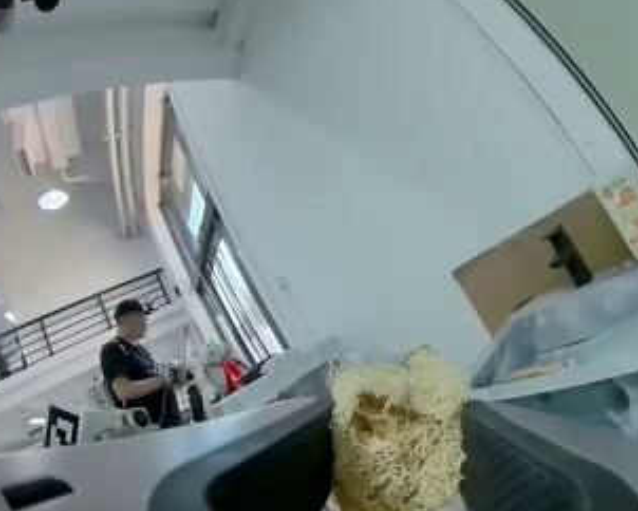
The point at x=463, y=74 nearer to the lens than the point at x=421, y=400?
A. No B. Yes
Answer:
A
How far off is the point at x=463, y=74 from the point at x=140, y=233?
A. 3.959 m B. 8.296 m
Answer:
B
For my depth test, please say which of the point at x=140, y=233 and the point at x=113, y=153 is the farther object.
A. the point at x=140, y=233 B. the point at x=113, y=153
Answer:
A
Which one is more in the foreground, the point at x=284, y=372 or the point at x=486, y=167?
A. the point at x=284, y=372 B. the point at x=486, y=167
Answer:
B
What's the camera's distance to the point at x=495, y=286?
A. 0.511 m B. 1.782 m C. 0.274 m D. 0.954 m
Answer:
D
